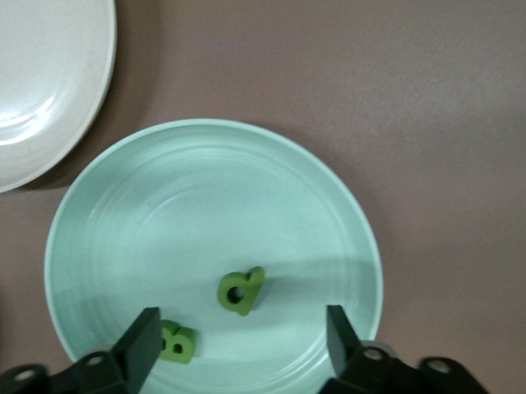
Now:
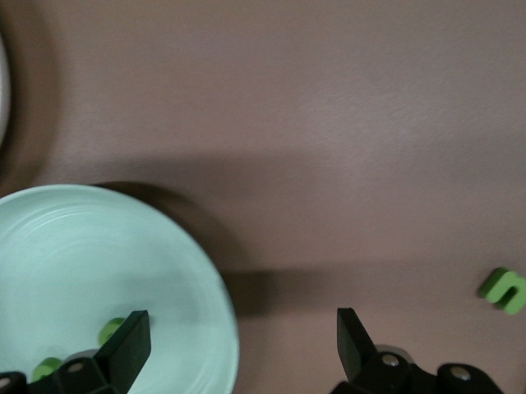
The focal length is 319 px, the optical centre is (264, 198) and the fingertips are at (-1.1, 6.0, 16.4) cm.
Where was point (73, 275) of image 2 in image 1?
[184, 229]
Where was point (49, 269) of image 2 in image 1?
[158, 225]
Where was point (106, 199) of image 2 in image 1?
[225, 137]
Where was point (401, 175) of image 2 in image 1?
out of view
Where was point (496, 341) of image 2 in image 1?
out of view
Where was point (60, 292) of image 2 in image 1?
[170, 249]
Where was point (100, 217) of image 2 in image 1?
[214, 161]
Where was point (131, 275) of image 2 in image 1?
[248, 223]
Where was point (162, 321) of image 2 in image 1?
[285, 277]
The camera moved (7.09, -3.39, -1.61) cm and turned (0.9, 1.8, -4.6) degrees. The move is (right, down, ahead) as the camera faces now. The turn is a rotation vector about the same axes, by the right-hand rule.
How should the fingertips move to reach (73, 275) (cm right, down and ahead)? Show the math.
Same point in image 1: (184, 229)
Lens distortion: small
Without the rotation = (184, 229) rotated by (-0.9, -1.8, 4.6) degrees = (171, 227)
Disparity in x = 171 − 73 = 98 px
Pixels from centre = 171 − 264 = -93 px
Depth = (focal length × move right − pixels from centre × move ahead) ÷ disparity = (319 × 7.09 − (-93) × (-1.61)) ÷ 98 = (2261.71 − 149.73) ÷ 98 = 2111.98 ÷ 98 = 21.6 cm
Right of the camera ≈ -13.1 cm
Down from the camera ≈ 5.3 cm
From the fingertips = (right, down, depth) − fingertips = (-13.1, 5.3, 21.6) − (-1.1, 6.0, 16.4) = (-12.0, -0.7, 5.2) cm
Would closing now pinch that exact spot? no
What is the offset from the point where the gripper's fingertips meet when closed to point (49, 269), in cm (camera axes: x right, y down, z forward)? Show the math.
Same point in image 1: (158, 225)
Lens distortion: small
Without the rotation = (158, 225) rotated by (-0.9, -1.8, 4.6) degrees = (145, 221)
Disparity in x = 145 − 49 = 96 px
Pixels from centre = 145 − 264 = -119 px
Depth = (focal length × move right − pixels from centre × move ahead) ÷ disparity = (319 × 7.09 − (-119) × (-1.61)) ÷ 96 = (2261.71 − 191.59) ÷ 96 = 2070.12 ÷ 96 = 21.6 cm
Right of the camera ≈ -14.7 cm
Down from the camera ≈ 4.9 cm
From the fingertips = (right, down, depth) − fingertips = (-14.7, 4.9, 21.6) − (-1.1, 6.0, 16.4) = (-13.6, -1.1, 5.2) cm
Would closing now pinch that exact spot? no
